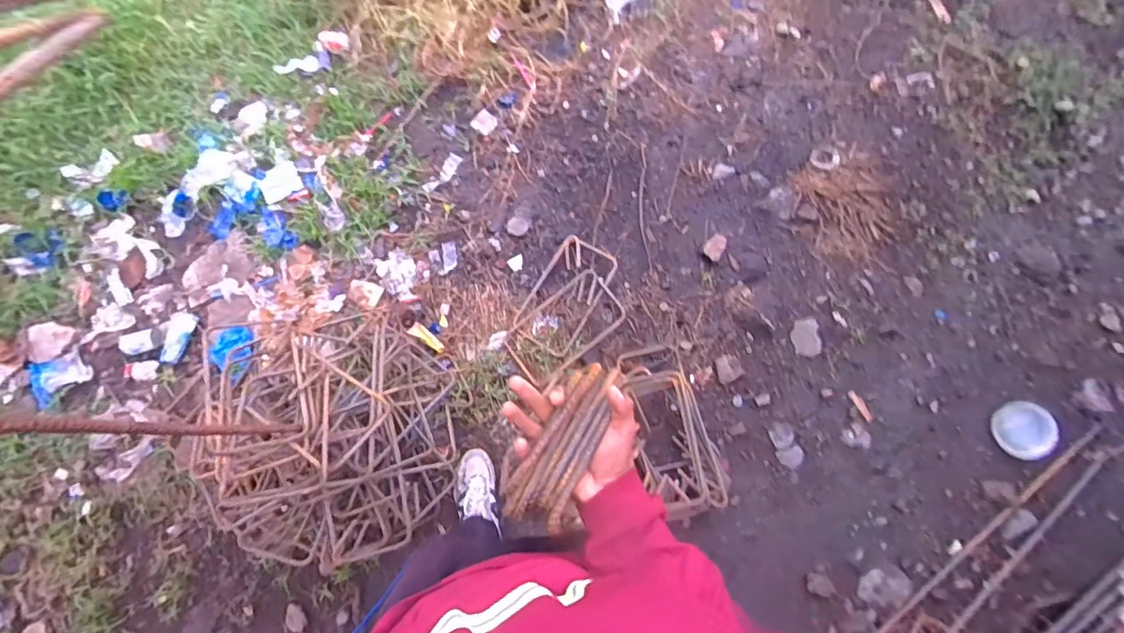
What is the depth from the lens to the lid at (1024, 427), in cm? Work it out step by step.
Edges: (990, 429), (1059, 429)
Actual size across the view ≈ 17.5 cm
Size in the image = 1059 - 990 = 69 px
Focal length ≈ 510 px
Distance = focal length × actual size / size in the image = 510 × 17.5 / 69 = 129.3 cm
